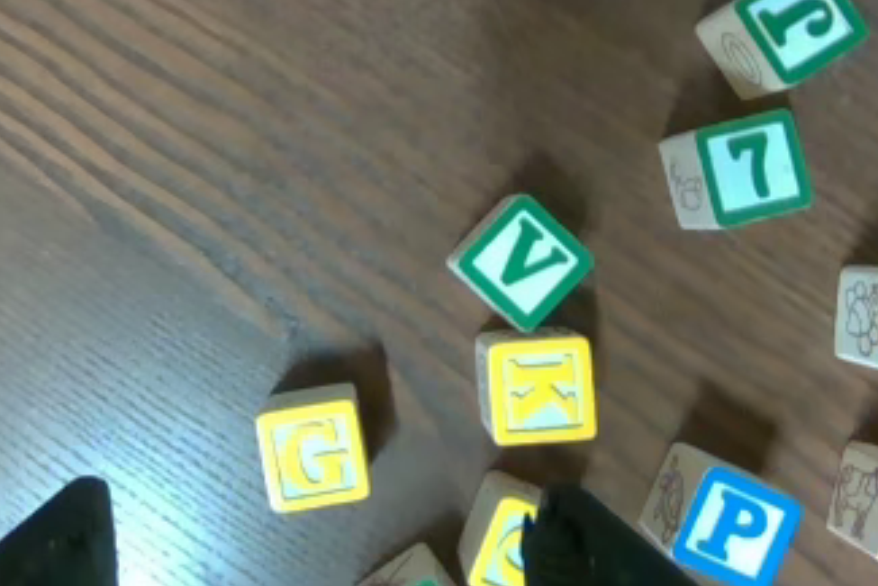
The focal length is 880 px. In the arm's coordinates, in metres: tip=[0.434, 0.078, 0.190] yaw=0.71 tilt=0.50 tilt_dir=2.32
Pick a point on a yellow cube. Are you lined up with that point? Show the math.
Yellow cube: pixel (312, 425)
Going straight down, the gripper lands at: (323, 346)
Offset right in the picture ≈ -0.003 m
Offset up in the picture ≈ -0.020 m
Picture right, in the arm's axes = (cos(yaw), sin(yaw)) = (cos(0.71), sin(0.71)) = (0.758, 0.652)
Picture up, in the arm's axes = (-sin(yaw), cos(yaw)) = (-0.652, 0.758)
Move = offset right × picture right + offset up × picture up = -0.003 × (0.758, 0.652) + (-0.020) × (-0.652, 0.758) = (0.011, -0.017) m
Target = tip + move = (0.434, 0.078) + (0.011, -0.017) = (0.445, 0.061) m
Length of the move = √(0.011² + (-0.017)²) = 0.02025 m
Lined up (within 0.02 m)? 0.02025 ≥ 0.02, so no
